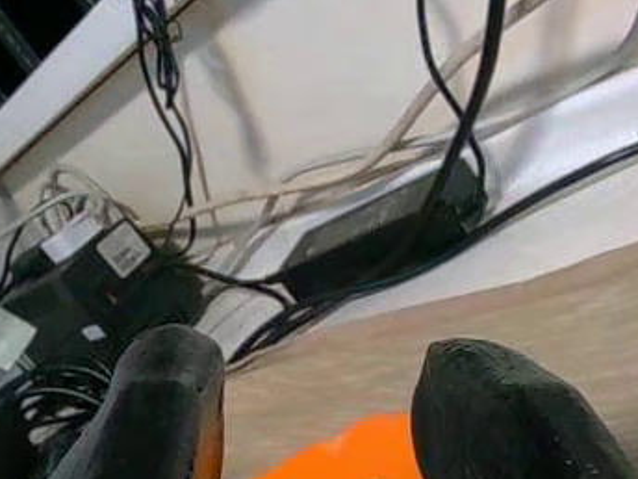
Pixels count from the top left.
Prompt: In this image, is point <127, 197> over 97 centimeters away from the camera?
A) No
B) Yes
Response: A)

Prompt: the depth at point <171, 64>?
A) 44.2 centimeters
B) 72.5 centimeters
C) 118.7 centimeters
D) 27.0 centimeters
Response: A)

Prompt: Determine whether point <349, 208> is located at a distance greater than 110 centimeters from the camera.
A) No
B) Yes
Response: A)

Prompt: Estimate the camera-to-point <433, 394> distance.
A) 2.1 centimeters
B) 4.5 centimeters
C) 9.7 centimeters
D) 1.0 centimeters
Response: C)

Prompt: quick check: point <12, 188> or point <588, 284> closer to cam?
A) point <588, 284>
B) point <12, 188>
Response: A)

